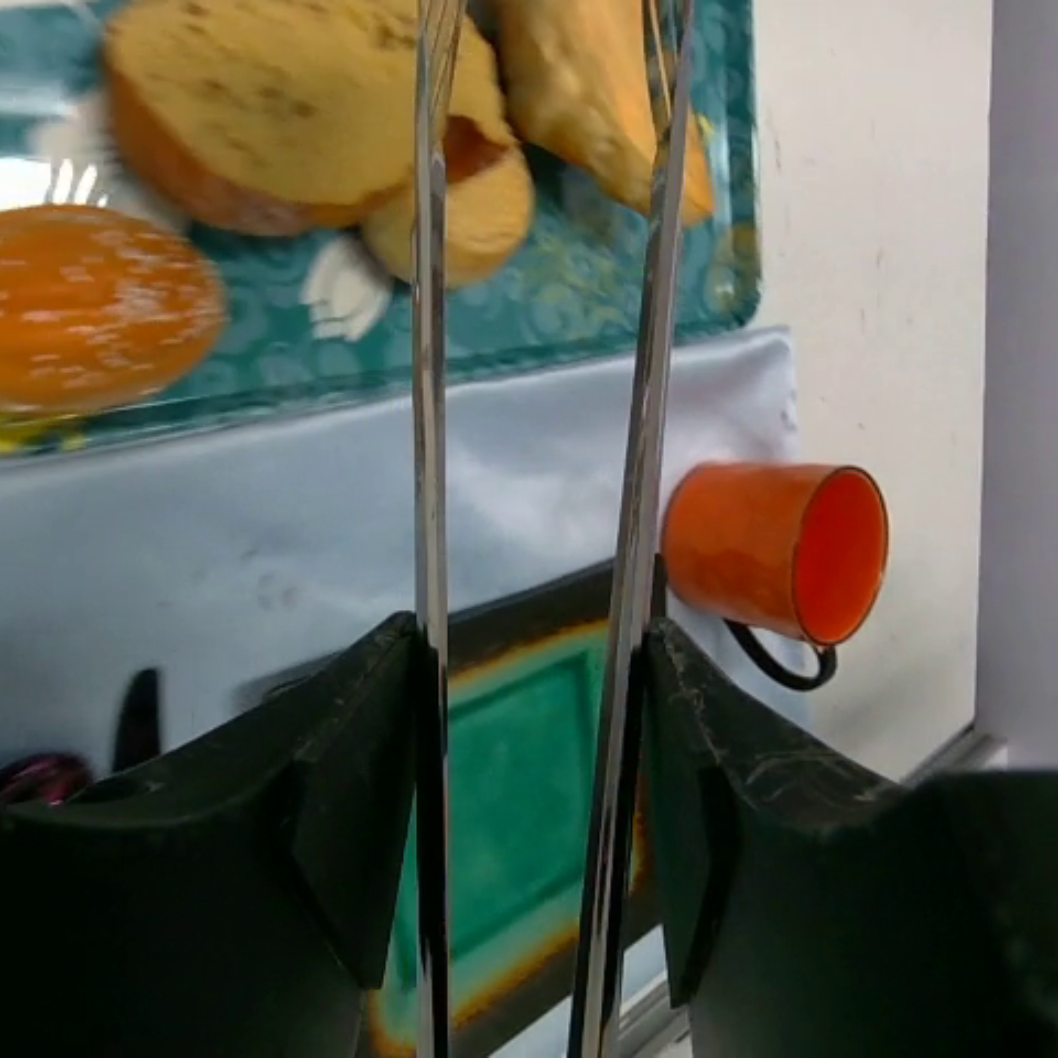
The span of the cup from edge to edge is 0.11 m.
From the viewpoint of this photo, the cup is 0.40 m away.
